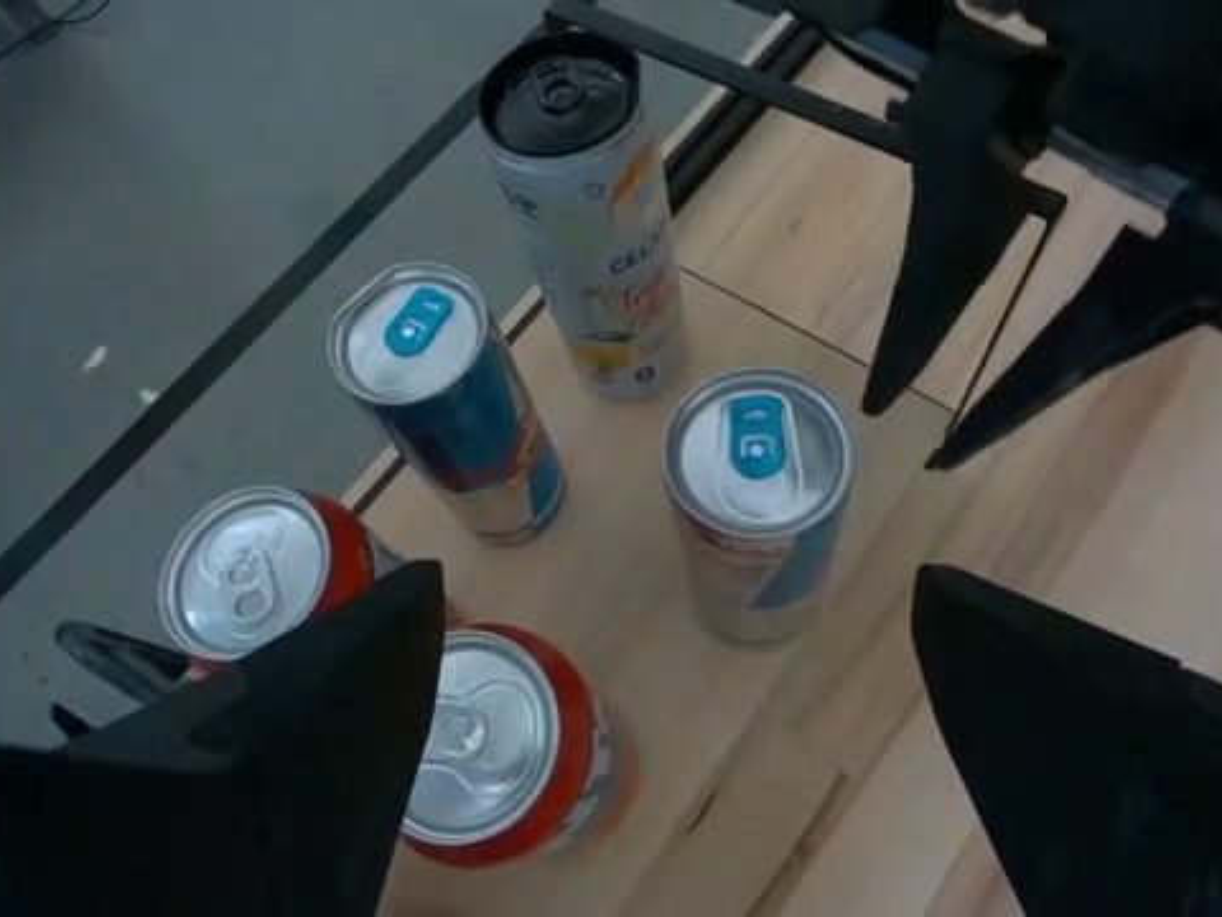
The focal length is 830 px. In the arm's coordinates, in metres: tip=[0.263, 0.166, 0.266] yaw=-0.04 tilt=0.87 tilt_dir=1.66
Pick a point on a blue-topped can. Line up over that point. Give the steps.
Blue-topped can: pixel (423, 365)
Going straight down, the gripper lands at: (748, 829)
Gap right in the image ≈ -0.086 m
Gap up in the image ≈ 0.114 m
Image right, in the arm's axes = (cos(yaw), sin(yaw)) = (cos(-0.04), sin(-0.04)) = (0.999, -0.040)
Image up, in the arm's axes = (-sin(yaw), cos(yaw)) = (0.040, 0.999)
Move = gap right × image right + gap up × image up = -0.086 × (0.999, -0.040) + 0.114 × (0.040, 0.999) = (-0.081, 0.117) m
Target = tip + move = (0.263, 0.166) + (-0.081, 0.117) = (0.182, 0.283) m
Length of the move = √((-0.081)² + 0.117²) = 0.142 m
Lined up before moving (within 0.02 m)? 0.142 ≥ 0.02, so no
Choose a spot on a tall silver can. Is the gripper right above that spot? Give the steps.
Tall silver can: pixel (563, 126)
Going straight down, the gripper lands at: (748, 829)
Gap right in the image ≈ -0.039 m
Gap up in the image ≈ 0.184 m
Image right, in the arm's axes = (cos(yaw), sin(yaw)) = (cos(-0.04), sin(-0.04)) = (0.999, -0.040)
Image up, in the arm's axes = (-sin(yaw), cos(yaw)) = (0.040, 0.999)
Move = gap right × image right + gap up × image up = -0.039 × (0.999, -0.040) + 0.184 × (0.040, 0.999) = (-0.032, 0.185) m
Target = tip + move = (0.263, 0.166) + (-0.032, 0.185) = (0.231, 0.351) m
Length of the move = √((-0.032)² + 0.185²) = 0.188 m
Lined up (within 0.02 m)? 0.188 ≥ 0.02, so no
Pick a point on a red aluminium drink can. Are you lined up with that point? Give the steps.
Red aluminium drink can: pixel (525, 778)
Going straight down, the gripper lands at: (748, 829)
Gap right in the image ≈ -0.052 m
Gap up in the image ≈ -0.003 m
Image right, in the arm's axes = (cos(yaw), sin(yaw)) = (cos(-0.04), sin(-0.04)) = (0.999, -0.040)
Image up, in the arm's axes = (-sin(yaw), cos(yaw)) = (0.040, 0.999)
Move = gap right × image right + gap up × image up = -0.052 × (0.999, -0.040) + (-0.003) × (0.040, 0.999) = (-0.052, -0.001) m
Target = tip + move = (0.263, 0.166) + (-0.052, -0.001) = (0.211, 0.165) m
Length of the move = √((-0.052)² + (-0.001)²) = 0.052 m
Lined up (within 0.02 m)? 0.052 ≥ 0.02, so no
